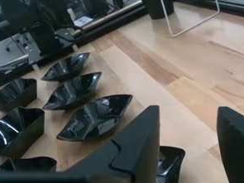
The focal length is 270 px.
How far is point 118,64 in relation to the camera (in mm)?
539

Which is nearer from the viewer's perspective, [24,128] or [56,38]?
[24,128]

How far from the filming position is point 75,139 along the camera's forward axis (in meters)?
0.348

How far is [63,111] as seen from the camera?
466 millimetres

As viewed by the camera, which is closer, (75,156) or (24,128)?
(75,156)

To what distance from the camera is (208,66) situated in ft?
1.322

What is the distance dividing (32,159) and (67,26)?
50.8 cm

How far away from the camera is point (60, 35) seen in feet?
2.434

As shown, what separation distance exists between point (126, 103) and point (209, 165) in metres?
0.151

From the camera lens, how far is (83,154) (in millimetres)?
355

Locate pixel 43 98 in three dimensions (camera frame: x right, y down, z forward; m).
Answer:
(-0.146, 0.013, 0.542)

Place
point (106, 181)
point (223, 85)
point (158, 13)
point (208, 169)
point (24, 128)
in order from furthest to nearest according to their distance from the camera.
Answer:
point (158, 13)
point (24, 128)
point (223, 85)
point (208, 169)
point (106, 181)

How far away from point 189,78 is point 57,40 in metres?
0.429

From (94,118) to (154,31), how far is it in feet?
1.012

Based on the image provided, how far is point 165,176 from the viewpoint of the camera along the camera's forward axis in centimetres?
25.1

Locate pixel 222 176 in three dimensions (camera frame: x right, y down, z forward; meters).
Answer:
(0.094, 0.079, 0.245)

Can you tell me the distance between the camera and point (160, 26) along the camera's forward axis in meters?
0.626
